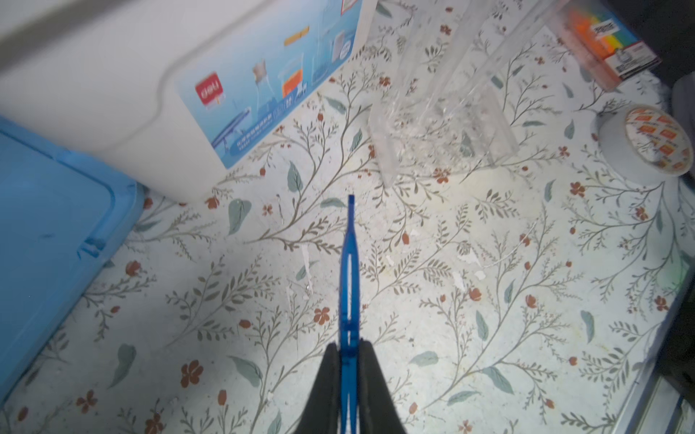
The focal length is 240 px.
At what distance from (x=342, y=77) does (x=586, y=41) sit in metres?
0.352

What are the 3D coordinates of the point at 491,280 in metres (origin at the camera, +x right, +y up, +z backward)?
(0.138, -0.057, -0.236)

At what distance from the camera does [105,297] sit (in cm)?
19.2

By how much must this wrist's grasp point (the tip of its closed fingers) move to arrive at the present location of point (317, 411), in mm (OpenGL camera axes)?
(-7, 4, 31)

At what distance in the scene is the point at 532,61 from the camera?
0.331m

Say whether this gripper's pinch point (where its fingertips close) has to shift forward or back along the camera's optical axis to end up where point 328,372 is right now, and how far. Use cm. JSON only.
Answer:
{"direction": "back", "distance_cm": 1.8}

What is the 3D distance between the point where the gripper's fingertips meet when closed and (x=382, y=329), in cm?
12.7

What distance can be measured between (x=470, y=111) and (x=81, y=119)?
332 millimetres

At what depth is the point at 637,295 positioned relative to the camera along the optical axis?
0.250 metres

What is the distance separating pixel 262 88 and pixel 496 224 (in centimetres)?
25.0

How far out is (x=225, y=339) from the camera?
19.5 centimetres

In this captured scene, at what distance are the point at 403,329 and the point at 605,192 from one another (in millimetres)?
285

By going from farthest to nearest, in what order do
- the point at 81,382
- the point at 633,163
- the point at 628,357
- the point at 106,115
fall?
the point at 633,163 > the point at 628,357 > the point at 81,382 > the point at 106,115

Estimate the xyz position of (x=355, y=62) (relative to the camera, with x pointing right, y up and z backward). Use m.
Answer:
(0.009, 0.174, -0.293)

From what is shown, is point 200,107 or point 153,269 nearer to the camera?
point 200,107

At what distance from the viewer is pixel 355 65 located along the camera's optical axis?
292mm

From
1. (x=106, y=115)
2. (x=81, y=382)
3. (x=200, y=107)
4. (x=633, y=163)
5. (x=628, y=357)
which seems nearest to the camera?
(x=106, y=115)

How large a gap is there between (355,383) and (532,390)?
225 mm

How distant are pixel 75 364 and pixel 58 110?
185mm

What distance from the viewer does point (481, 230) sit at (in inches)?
9.85

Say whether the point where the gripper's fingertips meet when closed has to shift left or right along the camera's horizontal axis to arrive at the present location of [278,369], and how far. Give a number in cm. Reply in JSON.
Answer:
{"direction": "left", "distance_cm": 5.4}

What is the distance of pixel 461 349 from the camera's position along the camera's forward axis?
0.704 feet

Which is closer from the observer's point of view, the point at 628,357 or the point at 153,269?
the point at 153,269

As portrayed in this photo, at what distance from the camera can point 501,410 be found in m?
0.205

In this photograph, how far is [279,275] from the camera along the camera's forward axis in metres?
0.214

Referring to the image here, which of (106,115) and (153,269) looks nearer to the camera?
(106,115)

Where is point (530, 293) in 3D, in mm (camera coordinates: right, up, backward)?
(178, -69, -237)
